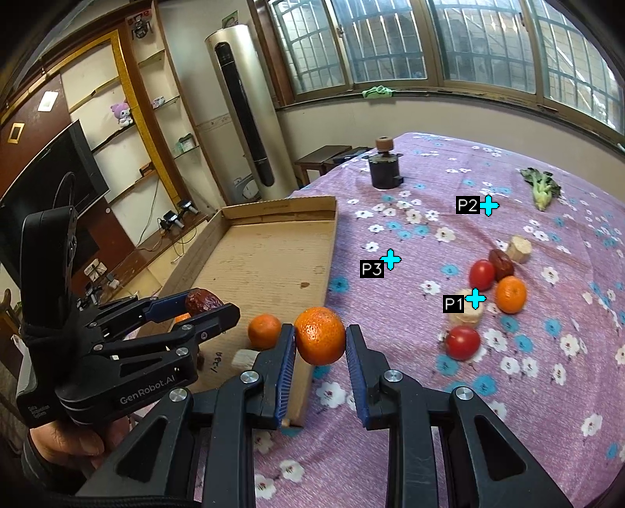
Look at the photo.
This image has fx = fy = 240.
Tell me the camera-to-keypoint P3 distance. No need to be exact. approximately 28cm
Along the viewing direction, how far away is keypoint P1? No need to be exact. approximately 18cm
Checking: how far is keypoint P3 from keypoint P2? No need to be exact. approximately 21cm
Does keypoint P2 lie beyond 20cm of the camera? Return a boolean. true
